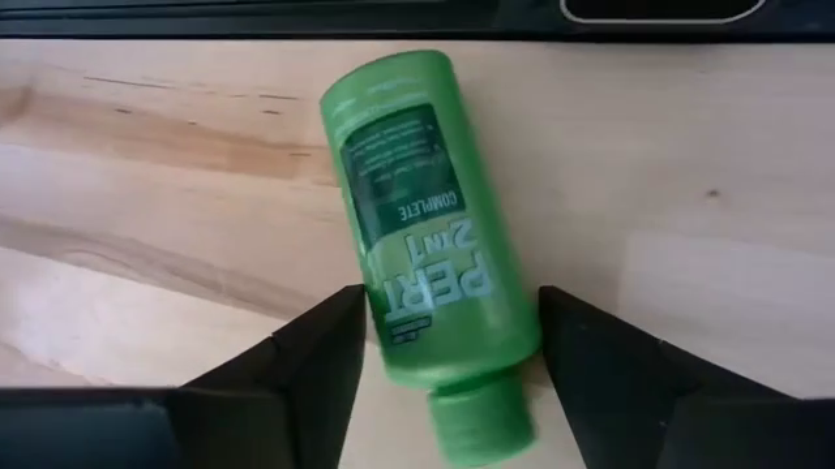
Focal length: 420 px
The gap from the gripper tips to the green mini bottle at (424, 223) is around 3.1 centimetres.
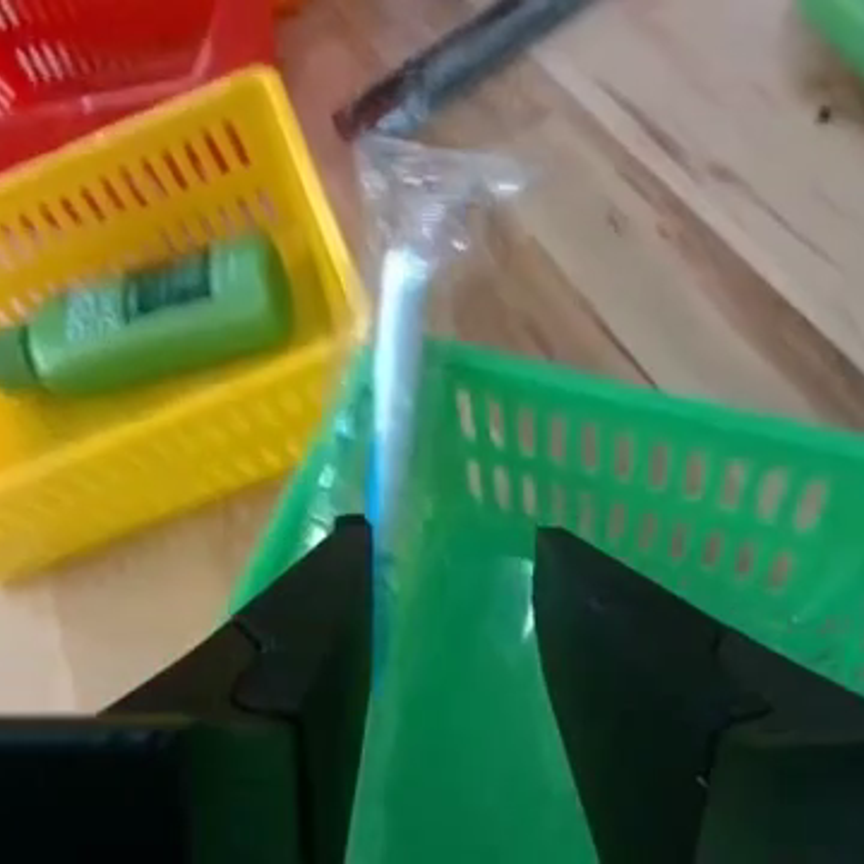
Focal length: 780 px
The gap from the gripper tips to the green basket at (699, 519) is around 7.9 centimetres.
